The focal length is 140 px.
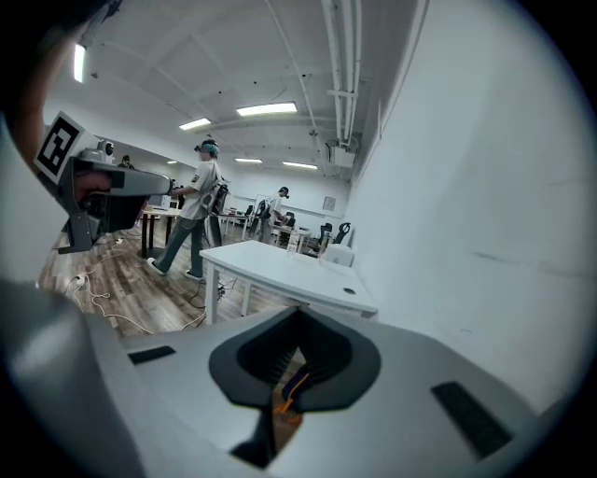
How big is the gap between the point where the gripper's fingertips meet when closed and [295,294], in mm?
518

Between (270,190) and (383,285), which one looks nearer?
(383,285)

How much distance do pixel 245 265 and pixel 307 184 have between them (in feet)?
16.422

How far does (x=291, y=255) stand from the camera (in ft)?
3.323

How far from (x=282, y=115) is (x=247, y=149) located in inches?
109.96

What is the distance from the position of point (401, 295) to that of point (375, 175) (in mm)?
1304

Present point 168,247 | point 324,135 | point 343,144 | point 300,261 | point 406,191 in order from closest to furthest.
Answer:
point 406,191
point 300,261
point 168,247
point 343,144
point 324,135

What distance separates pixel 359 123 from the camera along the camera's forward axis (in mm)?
2403

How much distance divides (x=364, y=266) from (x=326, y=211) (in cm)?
444.0

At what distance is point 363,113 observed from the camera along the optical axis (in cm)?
209.1

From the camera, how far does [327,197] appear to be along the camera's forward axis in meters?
5.111

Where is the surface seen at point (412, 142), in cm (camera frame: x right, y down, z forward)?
(55.2, -45.2, 48.5)

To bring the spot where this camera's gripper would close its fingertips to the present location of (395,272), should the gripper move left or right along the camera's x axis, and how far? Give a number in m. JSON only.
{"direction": "right", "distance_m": 0.386}

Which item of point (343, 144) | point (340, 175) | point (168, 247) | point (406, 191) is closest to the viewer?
point (406, 191)

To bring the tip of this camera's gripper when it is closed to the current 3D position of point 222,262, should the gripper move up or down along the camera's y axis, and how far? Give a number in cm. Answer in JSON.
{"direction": "down", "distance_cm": 7.6}

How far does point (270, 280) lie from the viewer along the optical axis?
58.5 centimetres

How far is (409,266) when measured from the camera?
391mm

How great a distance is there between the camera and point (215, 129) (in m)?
3.521

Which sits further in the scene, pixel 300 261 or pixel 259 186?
pixel 259 186

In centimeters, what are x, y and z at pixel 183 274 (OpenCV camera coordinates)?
(-154.2, 50.7, 154.7)

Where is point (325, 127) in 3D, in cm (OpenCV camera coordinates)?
(64.4, -259.0, 281.7)

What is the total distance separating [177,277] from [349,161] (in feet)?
13.890

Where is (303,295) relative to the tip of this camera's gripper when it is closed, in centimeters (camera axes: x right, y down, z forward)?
(3.1, 20.1, 46.8)

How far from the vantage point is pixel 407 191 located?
523 millimetres

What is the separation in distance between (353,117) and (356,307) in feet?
8.041

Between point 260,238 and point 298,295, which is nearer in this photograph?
point 298,295

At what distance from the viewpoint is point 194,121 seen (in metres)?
2.278
